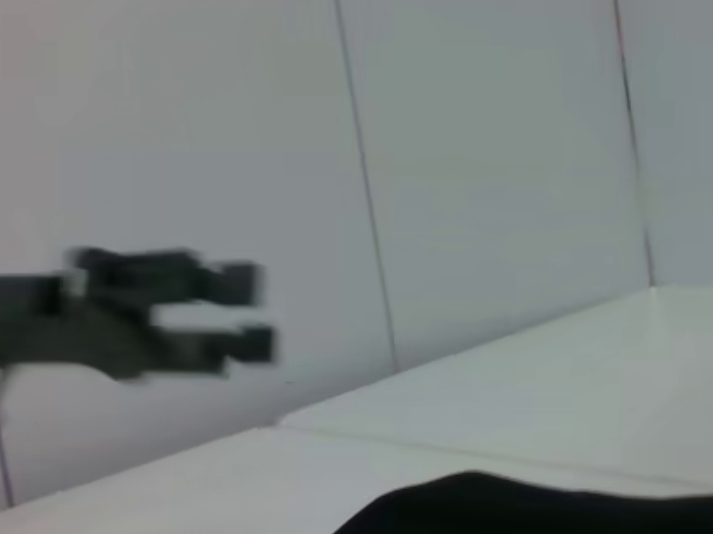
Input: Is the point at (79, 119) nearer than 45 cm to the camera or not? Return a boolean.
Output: False
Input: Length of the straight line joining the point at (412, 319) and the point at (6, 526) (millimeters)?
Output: 474
